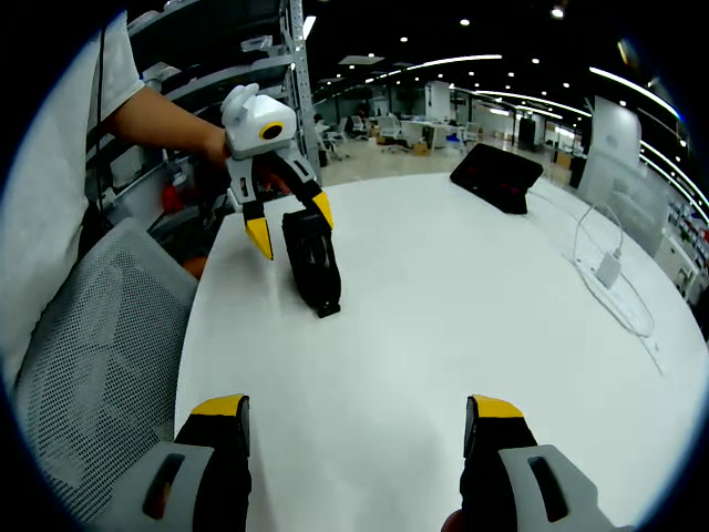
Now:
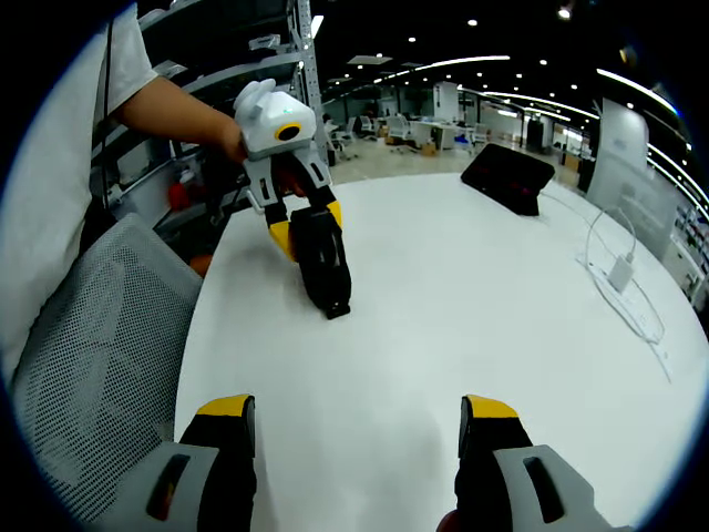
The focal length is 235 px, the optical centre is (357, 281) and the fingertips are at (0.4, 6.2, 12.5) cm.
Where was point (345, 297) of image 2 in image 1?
[336, 296]
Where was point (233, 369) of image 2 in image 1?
[227, 370]
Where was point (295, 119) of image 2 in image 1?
[277, 119]
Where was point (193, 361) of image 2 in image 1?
[190, 363]
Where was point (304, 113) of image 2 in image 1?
[285, 113]
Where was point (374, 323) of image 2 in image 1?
[364, 322]
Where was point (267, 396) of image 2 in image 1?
[263, 396]
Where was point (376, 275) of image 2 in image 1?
[366, 275]
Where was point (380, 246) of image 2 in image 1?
[370, 247]
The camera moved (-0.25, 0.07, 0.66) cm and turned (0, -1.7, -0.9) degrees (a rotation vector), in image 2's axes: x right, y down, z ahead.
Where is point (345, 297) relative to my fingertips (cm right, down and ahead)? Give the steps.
Same point in image 1: (336, 296)
Lens distortion: small
With the camera's turn undone = (336, 296) rotated by (0, 1.7, 0.9) degrees = (343, 296)
Parallax in x = 343 - 345 = -2 px, too small to triangulate
Depth ~ 22.5 cm
Right of the camera = (x - centre x) * depth / focal length = (345 - 357) * 22.5 / 235 = -1.1 cm
Down from the camera = (y - centre y) * depth / focal length = (297 - 281) * 22.5 / 235 = 1.5 cm
Offset = (right, down, depth) - fingertips = (-1.1, 1.5, 22.5) - (0.4, 6.2, 12.5) = (-1.5, -4.7, 10.0) cm
Between the fingers? no
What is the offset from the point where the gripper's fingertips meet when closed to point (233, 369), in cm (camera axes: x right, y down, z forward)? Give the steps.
Same point in image 1: (227, 370)
Lens distortion: too large to triangulate
Depth ~ 18.2 cm
Right of the camera ~ -11.3 cm
Down from the camera ~ 8.0 cm
Offset = (right, down, depth) - fingertips = (-11.3, 8.0, 18.2) - (0.4, 6.2, 12.5) = (-11.7, 1.8, 5.7) cm
Between the fingers? no
